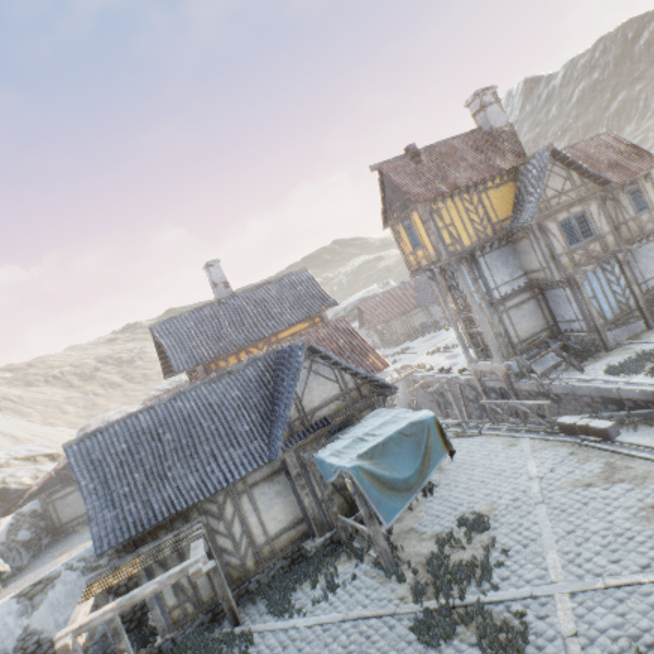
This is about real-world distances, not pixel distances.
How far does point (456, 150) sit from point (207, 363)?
1752 centimetres

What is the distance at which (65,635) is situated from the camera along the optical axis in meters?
10.6

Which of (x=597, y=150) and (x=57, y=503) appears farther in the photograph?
(x=57, y=503)

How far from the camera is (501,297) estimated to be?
24.2 m

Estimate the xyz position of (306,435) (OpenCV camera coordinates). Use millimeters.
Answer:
(-667, 3542, 16406)

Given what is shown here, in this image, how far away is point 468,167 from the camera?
24096 millimetres

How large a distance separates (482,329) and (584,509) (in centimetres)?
1279

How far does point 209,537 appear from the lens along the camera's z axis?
1523cm

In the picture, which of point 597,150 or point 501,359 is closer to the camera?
point 501,359

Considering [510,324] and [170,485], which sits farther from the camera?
[510,324]

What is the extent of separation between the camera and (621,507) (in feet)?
38.7

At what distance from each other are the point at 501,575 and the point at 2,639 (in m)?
14.2

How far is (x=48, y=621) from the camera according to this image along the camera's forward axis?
15.6 meters

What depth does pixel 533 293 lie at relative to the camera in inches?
975

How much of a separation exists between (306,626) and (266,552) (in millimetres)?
3418

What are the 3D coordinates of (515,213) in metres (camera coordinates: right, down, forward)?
(9.52, -5.79, 23.73)

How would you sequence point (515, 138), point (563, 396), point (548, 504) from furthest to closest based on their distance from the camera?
point (515, 138) > point (563, 396) > point (548, 504)

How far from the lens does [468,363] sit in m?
27.0

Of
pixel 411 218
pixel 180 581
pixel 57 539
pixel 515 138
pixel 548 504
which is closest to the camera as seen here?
pixel 548 504

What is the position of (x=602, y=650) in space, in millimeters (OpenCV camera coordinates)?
(4651, 5401, 8604)

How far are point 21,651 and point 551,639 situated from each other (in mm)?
14744

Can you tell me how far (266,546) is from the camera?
1588 centimetres

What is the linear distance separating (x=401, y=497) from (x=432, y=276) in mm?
15644
